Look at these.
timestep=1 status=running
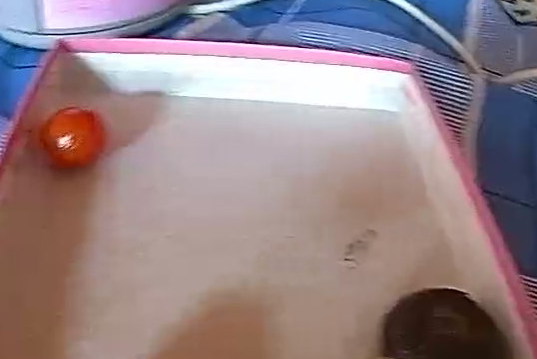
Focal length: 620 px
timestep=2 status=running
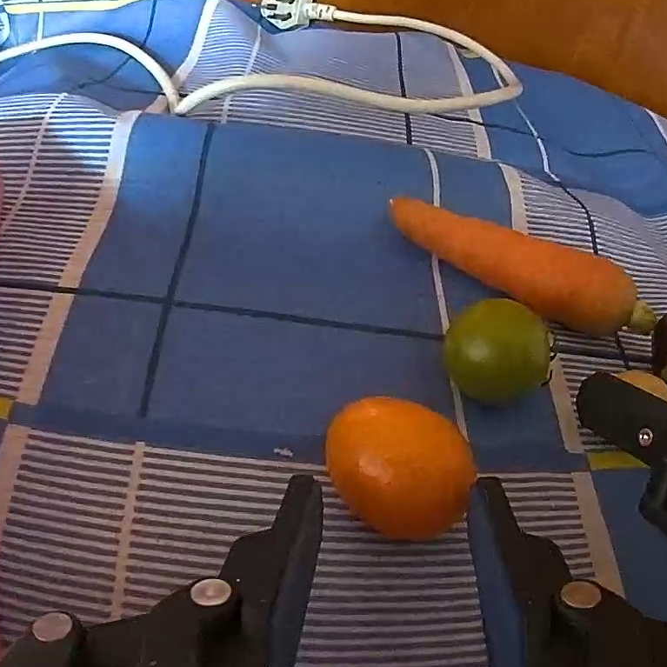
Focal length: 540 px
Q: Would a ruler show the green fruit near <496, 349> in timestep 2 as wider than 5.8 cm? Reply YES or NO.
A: NO.
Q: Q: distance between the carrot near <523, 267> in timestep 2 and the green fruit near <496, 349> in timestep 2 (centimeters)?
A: About 5 cm.
